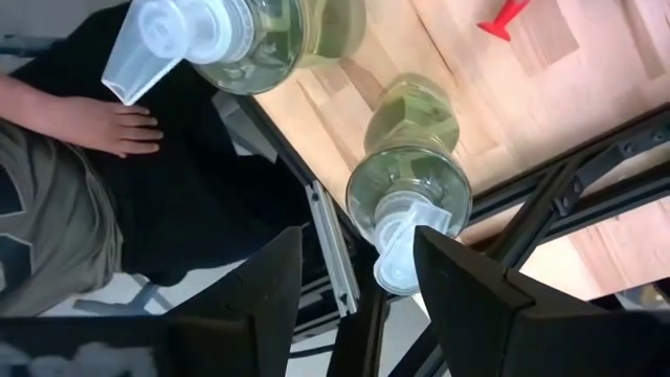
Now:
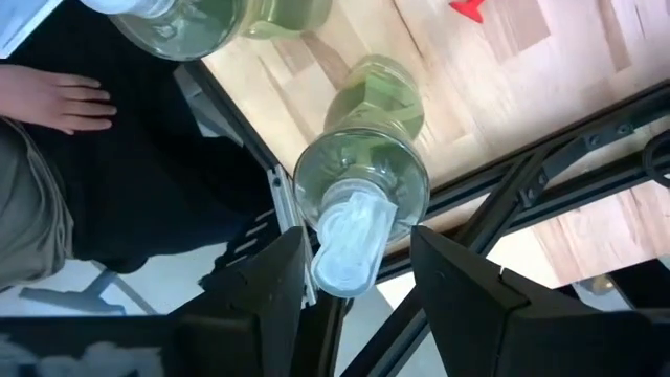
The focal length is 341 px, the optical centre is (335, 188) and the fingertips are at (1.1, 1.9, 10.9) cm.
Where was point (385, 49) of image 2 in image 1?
[417, 68]
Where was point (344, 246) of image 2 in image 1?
[402, 249]
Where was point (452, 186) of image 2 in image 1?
[486, 197]
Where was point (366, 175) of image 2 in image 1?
[413, 187]
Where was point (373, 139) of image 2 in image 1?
[414, 154]
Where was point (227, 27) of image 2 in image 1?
[288, 66]
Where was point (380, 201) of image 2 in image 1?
[435, 209]
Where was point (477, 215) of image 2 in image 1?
[512, 224]
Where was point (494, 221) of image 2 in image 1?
[530, 230]
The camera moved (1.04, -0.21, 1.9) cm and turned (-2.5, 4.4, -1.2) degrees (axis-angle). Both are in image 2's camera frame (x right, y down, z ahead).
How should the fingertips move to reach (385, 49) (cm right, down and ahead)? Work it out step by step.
In image 1: (417, 68)
Lens distortion: small
Without the rotation = (417, 68) rotated by (2.5, -4.4, 1.2) degrees = (393, 55)
Shift in x = 393 − 385 = 8 px, too small to triangulate
Estimated depth ≈ 30.1 cm
Right of the camera = (x − centre x) × depth ÷ focal length = (385 − 335) × 30.1 ÷ 341 = 4.4 cm
Down from the camera = (y − centre y) × depth ÷ focal length = (49 − 188) × 30.1 ÷ 341 = -12.3 cm
Offset = (right, down, depth) − fingertips = (4.4, -12.3, 30.1) − (1.1, 1.9, 10.9) = (3.3, -14.2, 19.2) cm
If I closed now, would that point be between the fingertips? no
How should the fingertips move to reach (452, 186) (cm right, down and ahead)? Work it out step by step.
In image 1: (486, 197)
Lens distortion: small
Without the rotation = (486, 197) rotated by (2.5, -4.4, 1.2) degrees = (456, 185)
Shift in x = 456 − 452 = 4 px, too small to triangulate
Estimated depth ≈ 34.4 cm
Right of the camera = (x − centre x) × depth ÷ focal length = (452 − 335) × 34.4 ÷ 341 = 11.8 cm
Down from the camera = (y − centre y) × depth ÷ focal length = (186 − 188) × 34.4 ÷ 341 = -0.2 cm
Offset = (right, down, depth) − fingertips = (11.8, -0.2, 34.4) − (1.1, 1.9, 10.9) = (10.7, -2.1, 23.5) cm
If I closed now, would that point be between the fingertips? no
